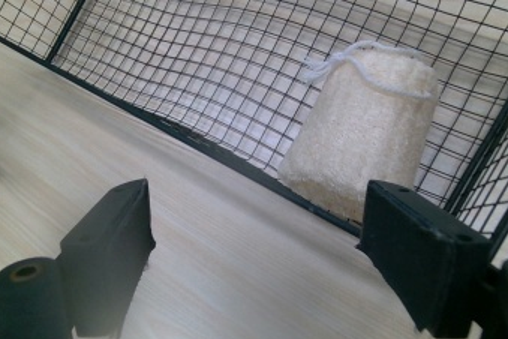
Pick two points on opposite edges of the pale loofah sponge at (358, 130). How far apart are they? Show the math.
True size ≈ 8.3 cm
Edges: (338, 213), (380, 46)
Size in pixels = √((380 - 338)² + (213 - 46)²) = 172 px
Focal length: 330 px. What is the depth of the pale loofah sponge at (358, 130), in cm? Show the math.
Distance = focal length · true size / size in pixels = 330 · 8.3 / 172 = 15.9 cm
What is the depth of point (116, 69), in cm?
29.7
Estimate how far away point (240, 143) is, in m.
0.239
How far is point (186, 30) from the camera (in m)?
0.275
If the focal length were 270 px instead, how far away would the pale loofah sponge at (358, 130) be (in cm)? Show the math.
Distance = focal length · true size / size in pixels = 270 · 8.3 / 172 = 13.0 cm
